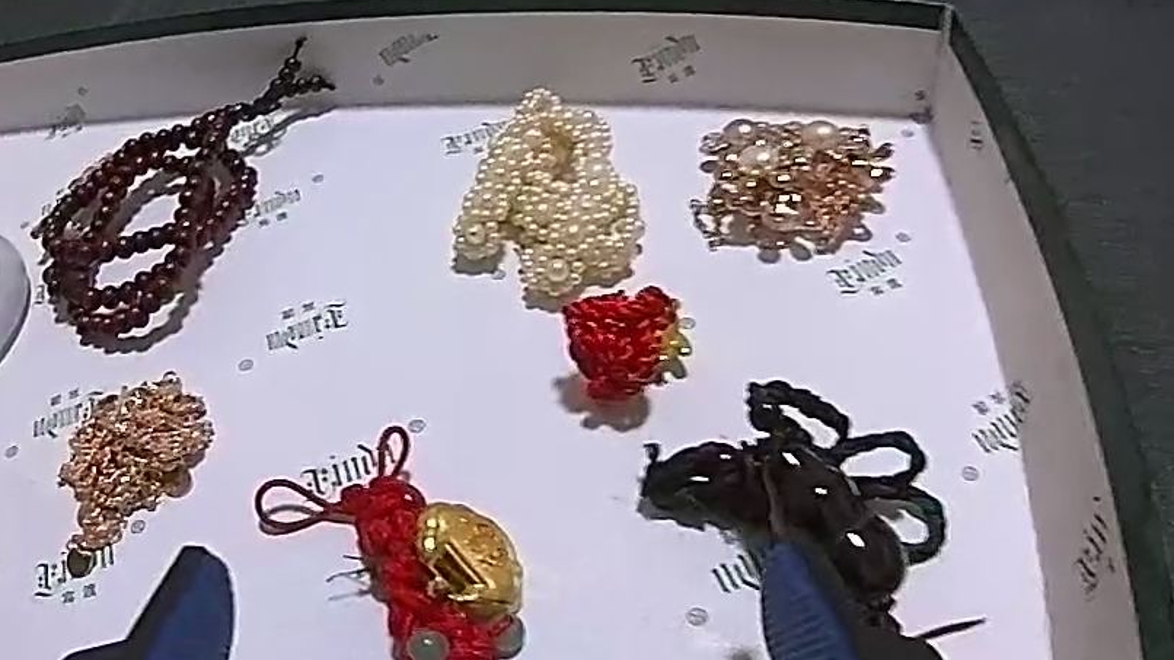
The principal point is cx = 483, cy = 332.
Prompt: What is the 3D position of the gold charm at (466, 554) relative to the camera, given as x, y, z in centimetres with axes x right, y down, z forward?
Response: (-0.5, 3.6, 14.0)

